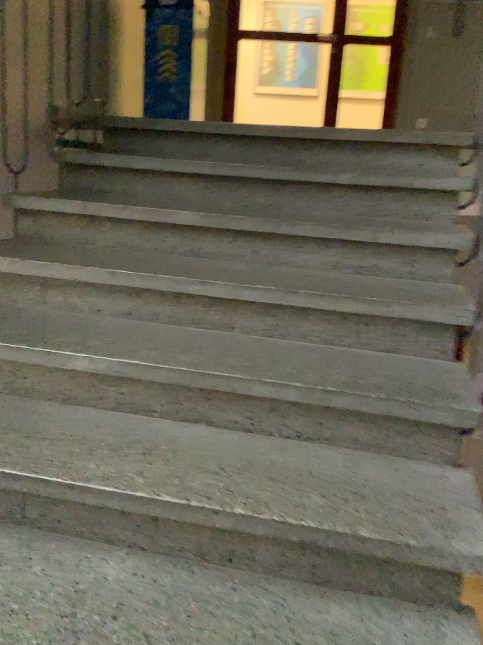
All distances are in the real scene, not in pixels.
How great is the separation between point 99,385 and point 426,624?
36.5 inches

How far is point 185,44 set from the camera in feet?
13.7

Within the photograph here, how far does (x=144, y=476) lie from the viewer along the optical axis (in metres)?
1.29

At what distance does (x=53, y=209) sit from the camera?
7.23ft

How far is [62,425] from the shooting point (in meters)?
1.49

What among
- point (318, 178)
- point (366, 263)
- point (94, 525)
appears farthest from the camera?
point (318, 178)

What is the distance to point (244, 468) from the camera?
4.42 ft

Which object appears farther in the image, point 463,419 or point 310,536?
point 463,419

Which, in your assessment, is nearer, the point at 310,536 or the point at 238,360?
the point at 310,536

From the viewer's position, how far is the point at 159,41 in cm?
422

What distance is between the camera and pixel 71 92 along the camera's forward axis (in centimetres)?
332

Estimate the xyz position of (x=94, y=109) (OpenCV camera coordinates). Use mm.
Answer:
(-921, -1326, 3725)

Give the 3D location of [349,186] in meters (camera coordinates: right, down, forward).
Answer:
(0.39, -0.49, 2.16)

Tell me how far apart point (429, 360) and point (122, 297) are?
0.92 m

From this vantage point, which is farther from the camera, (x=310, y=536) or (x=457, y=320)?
(x=457, y=320)

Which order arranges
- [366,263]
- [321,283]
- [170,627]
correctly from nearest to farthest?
[170,627] → [321,283] → [366,263]

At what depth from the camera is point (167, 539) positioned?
1.29 meters

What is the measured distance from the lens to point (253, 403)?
149cm

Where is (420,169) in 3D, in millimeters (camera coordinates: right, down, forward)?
(654, -557, 2168)

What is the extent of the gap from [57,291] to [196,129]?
1.12 meters

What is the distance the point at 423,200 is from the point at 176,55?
2773 mm

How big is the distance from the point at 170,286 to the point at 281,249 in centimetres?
40

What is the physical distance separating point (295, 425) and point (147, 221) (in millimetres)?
1001
